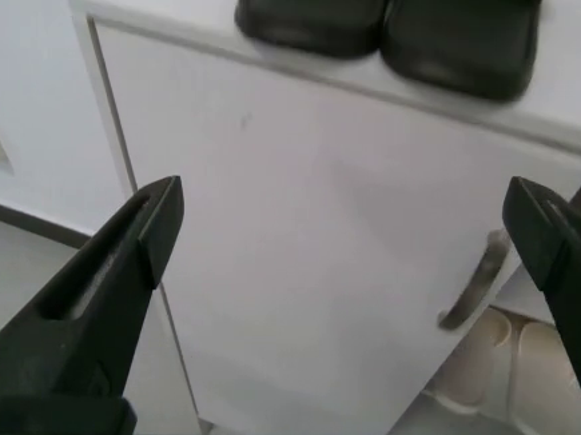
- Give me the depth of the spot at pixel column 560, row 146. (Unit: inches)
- Close to 8.2 inches.
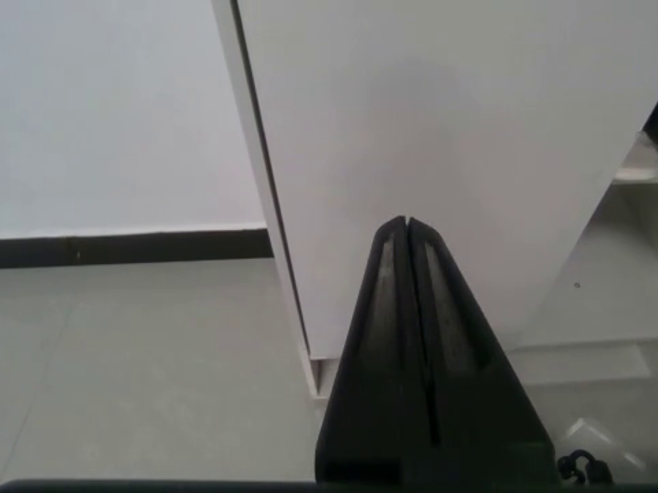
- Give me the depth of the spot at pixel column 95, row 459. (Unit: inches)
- Close to 24.6 inches.
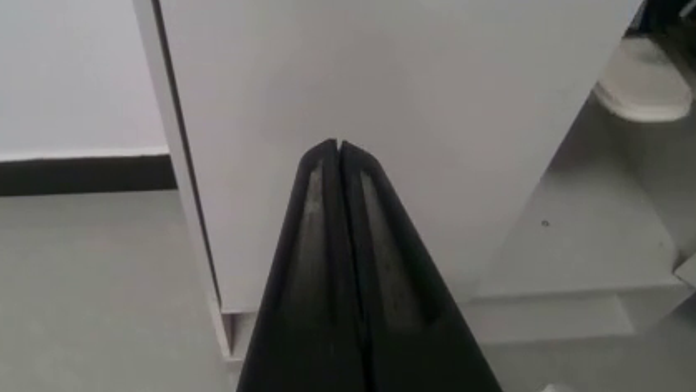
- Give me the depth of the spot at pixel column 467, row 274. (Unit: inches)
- Close to 20.6 inches.
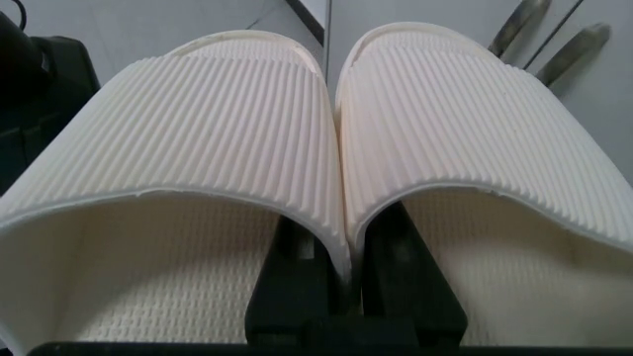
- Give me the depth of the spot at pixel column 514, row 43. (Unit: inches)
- Close to 10.4 inches.
